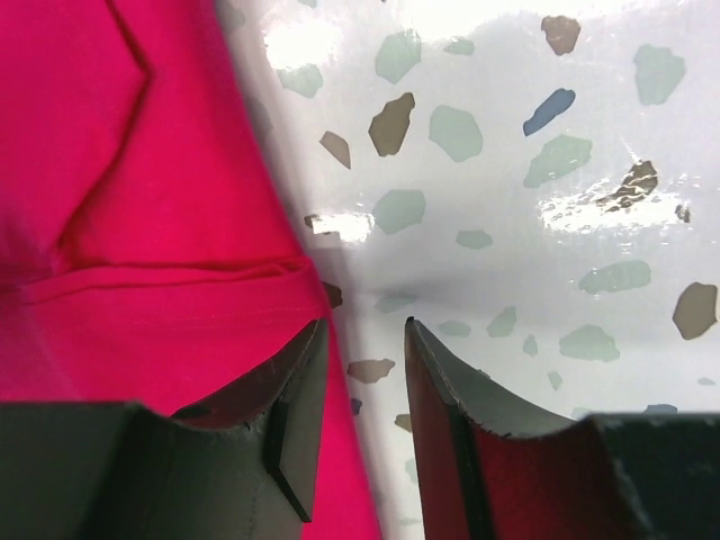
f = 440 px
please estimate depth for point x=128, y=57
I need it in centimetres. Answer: 14 centimetres
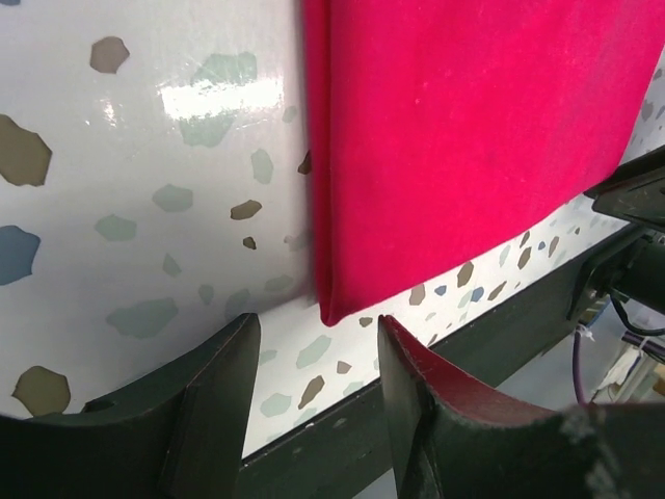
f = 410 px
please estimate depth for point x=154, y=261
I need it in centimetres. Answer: 12 centimetres
